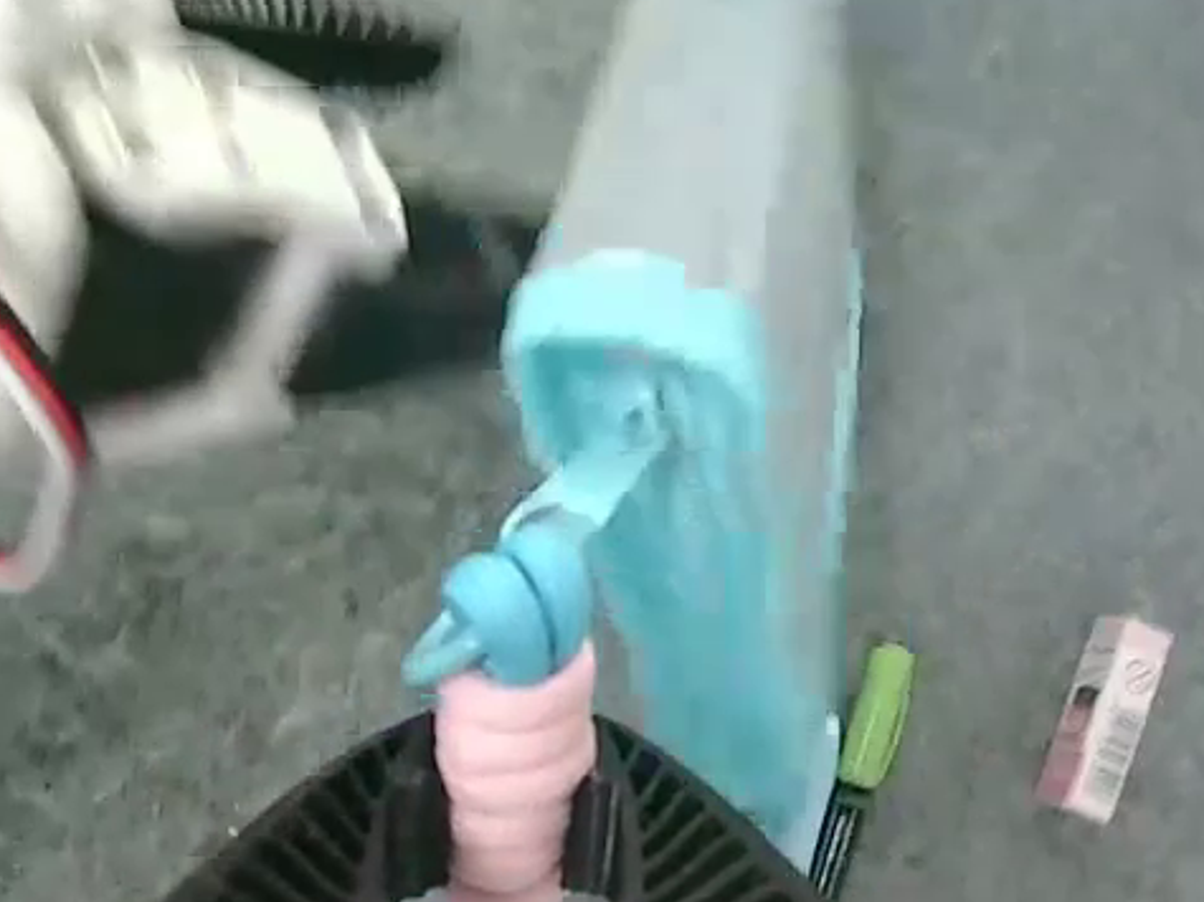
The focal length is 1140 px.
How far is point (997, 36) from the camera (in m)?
0.372
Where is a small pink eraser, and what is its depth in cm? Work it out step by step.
Location: (1096, 715)
Edge pixels: (1071, 812), (1138, 618)
Size in pixels = sqrt((1138 - 1071)^2 + (812 - 618)^2) = 205 px
Physical size: about 6.4 cm
Distance = focal length * physical size / size in pixels = 1140 * 6.4 / 205 = 35.6 cm
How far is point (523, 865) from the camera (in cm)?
12.5
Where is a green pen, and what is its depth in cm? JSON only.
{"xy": [868, 715], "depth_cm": 32.5}
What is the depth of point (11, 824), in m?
0.279
